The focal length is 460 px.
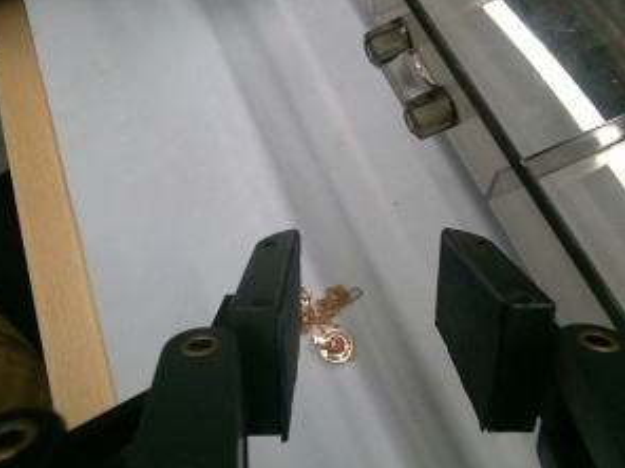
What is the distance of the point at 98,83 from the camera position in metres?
0.22

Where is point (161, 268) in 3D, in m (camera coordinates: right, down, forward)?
(-0.061, 0.014, 0.188)

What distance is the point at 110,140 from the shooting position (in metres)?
0.21

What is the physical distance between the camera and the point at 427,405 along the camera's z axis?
160 mm

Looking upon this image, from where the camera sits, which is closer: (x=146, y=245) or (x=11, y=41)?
(x=146, y=245)

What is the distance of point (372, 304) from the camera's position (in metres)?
0.17

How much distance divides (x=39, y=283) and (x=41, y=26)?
0.13m

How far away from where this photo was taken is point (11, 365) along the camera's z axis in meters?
0.24

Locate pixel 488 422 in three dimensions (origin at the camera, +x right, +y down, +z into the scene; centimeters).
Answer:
(3.0, 3.2, 7.6)

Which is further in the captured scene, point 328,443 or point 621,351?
point 328,443

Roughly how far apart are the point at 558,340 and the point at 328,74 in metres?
0.17

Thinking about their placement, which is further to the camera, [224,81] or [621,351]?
[224,81]

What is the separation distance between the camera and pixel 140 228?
0.20 m

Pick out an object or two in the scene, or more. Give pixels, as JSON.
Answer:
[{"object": "necklace", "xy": [328, 321]}]

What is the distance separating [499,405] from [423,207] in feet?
0.39

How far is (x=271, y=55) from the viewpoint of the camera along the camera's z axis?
0.22 meters

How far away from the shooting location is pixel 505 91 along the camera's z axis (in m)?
0.20

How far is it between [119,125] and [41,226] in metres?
0.06
